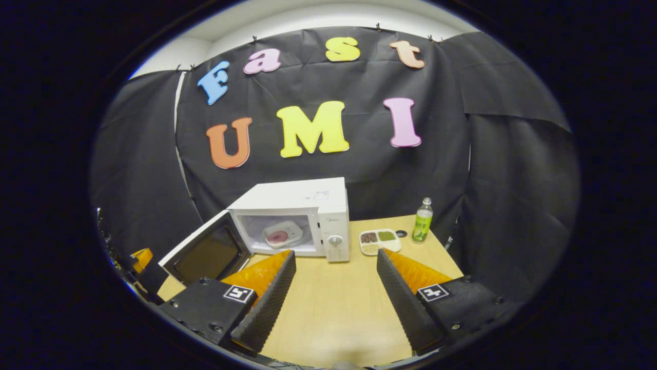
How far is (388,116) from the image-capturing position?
71.0 centimetres

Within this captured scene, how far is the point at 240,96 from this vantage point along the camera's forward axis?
671 millimetres

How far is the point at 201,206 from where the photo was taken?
844 mm

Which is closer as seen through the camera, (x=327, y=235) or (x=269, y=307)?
(x=269, y=307)

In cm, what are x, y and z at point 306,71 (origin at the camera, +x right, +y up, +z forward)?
(-13.1, 70.2, 63.7)

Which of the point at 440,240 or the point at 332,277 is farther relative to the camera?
the point at 440,240

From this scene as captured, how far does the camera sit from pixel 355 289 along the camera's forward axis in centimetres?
41.4

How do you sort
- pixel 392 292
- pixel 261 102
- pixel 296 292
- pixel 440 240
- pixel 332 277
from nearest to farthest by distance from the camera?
pixel 392 292 → pixel 296 292 → pixel 332 277 → pixel 261 102 → pixel 440 240

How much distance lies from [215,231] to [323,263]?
1.313ft

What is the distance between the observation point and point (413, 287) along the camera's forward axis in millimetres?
75

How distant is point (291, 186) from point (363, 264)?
45.5cm

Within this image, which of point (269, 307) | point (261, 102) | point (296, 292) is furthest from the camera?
point (261, 102)

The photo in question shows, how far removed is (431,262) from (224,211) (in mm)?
770

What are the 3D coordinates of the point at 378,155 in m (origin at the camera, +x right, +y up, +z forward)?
(0.235, 0.189, 0.782)

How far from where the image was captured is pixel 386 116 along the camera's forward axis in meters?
0.71

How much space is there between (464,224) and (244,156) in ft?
4.77

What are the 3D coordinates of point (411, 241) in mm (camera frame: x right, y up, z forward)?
(336, -245, 592)

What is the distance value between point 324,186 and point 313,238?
0.747 ft

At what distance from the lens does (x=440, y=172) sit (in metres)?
0.78

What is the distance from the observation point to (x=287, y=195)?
1.916ft

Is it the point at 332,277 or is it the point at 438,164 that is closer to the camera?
the point at 332,277

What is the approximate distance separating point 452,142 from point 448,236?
2.511ft

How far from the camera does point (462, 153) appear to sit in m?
0.71
